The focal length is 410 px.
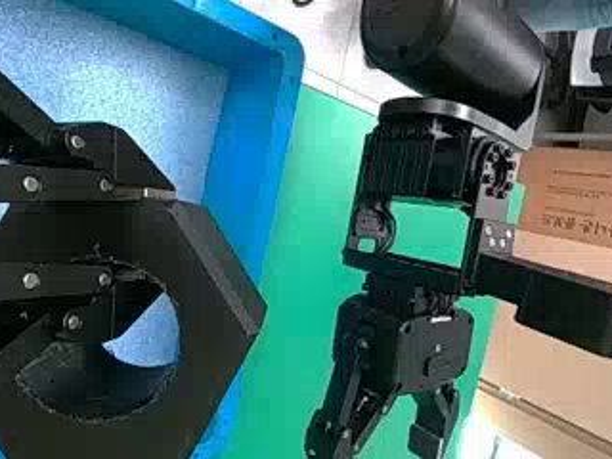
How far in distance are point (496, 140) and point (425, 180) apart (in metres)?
0.05

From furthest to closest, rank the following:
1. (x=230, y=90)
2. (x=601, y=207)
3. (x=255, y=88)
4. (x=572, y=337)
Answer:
(x=601, y=207)
(x=230, y=90)
(x=255, y=88)
(x=572, y=337)

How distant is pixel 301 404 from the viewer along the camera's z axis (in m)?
0.58

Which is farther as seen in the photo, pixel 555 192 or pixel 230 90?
pixel 555 192

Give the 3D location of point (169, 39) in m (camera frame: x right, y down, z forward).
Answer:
(-0.115, -0.161, 0.360)

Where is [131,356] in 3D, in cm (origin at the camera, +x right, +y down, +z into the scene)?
(-16.8, 12.3, 41.2)

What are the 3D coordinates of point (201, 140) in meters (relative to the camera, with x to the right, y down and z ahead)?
(-0.099, -0.085, 0.407)

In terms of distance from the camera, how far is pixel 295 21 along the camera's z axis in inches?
56.06

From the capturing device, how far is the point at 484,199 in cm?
24.8

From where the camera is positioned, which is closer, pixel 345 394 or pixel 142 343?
pixel 345 394

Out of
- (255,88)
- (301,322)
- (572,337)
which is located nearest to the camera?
(572,337)

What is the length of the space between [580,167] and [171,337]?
2.37 m

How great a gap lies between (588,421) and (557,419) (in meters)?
0.14

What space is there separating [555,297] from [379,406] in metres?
0.13

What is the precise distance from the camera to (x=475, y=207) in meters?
0.25

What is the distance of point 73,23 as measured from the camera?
0.33 meters

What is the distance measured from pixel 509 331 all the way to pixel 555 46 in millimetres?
1671

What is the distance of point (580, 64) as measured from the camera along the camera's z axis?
6.167 ft

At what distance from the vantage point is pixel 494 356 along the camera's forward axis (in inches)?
87.52

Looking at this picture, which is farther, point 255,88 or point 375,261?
point 255,88

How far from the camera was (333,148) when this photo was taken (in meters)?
0.53

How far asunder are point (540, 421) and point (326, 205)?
2101 millimetres

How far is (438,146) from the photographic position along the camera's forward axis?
0.859 ft
